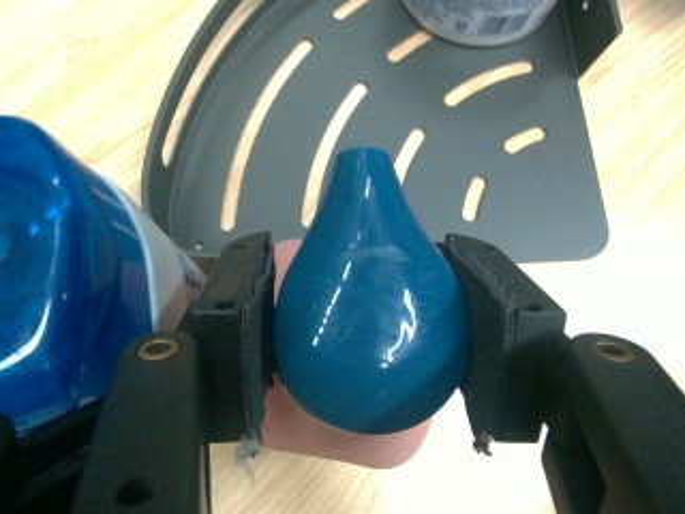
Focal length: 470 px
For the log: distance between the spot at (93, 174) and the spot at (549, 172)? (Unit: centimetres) 23.4 centimetres
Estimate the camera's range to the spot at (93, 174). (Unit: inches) 2.7 inches
